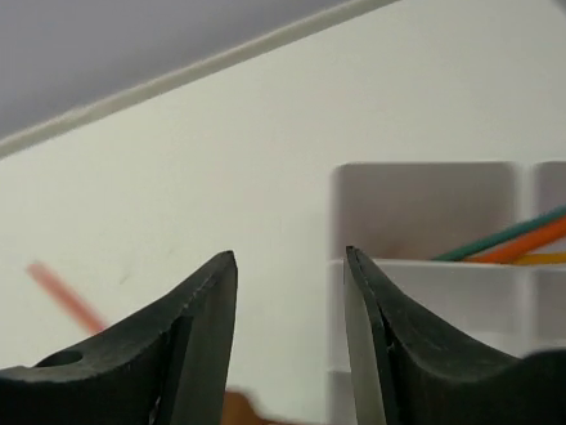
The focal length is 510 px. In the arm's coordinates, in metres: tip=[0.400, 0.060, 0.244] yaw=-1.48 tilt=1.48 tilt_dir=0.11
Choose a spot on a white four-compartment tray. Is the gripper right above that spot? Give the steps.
White four-compartment tray: at (405, 211)
Going straight down, the gripper lands at: (381, 411)
Gap right in the picture ~ 0.034 m
Gap up in the picture ~ 0.085 m
Picture right, in the arm's axes = (cos(yaw), sin(yaw)) = (cos(-1.48), sin(-1.48)) = (0.091, -0.996)
Picture up, in the arm's axes = (-sin(yaw), cos(yaw)) = (0.996, 0.091)
Move = gap right * picture right + gap up * picture up = 0.034 * (0.091, -0.996) + 0.085 * (0.996, 0.091) = (0.088, -0.026) m
Goal = tip + move = (0.400, 0.060) + (0.088, -0.026) = (0.488, 0.034) m
Distance to move = sqrt(0.088**2 + (-0.026)**2) = 0.092 m
Lined up (within 0.02 m)? 0.092 >= 0.02, so no
